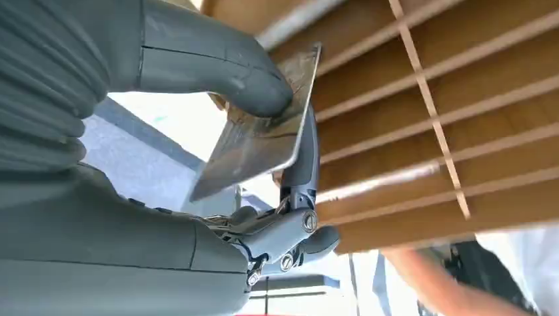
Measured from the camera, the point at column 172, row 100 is 23.1 centimetres away.
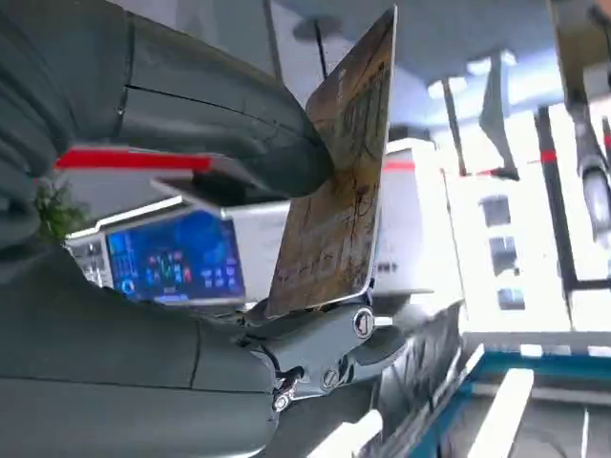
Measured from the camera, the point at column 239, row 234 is 556.1 centimetres away.
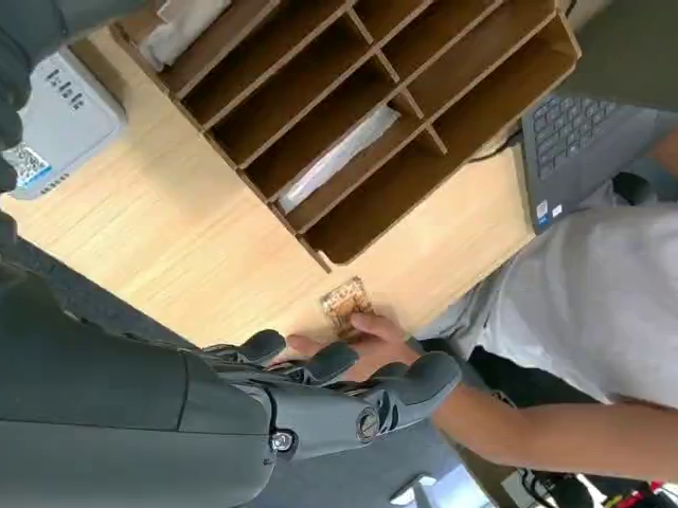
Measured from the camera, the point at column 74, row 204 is 31.7 centimetres away.
